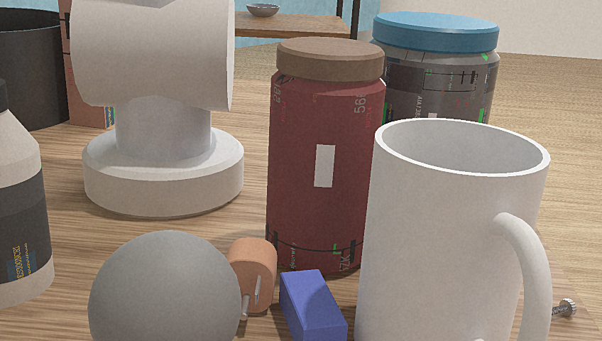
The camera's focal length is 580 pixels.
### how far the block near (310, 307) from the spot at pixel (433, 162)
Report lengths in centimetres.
9.7 cm

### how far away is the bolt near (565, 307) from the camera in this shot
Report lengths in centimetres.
32.5 cm

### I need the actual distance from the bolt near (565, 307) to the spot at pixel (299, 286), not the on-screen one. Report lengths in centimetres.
15.0 cm

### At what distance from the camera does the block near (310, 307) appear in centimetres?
28.9 cm

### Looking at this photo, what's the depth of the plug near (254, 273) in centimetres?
30.5 cm

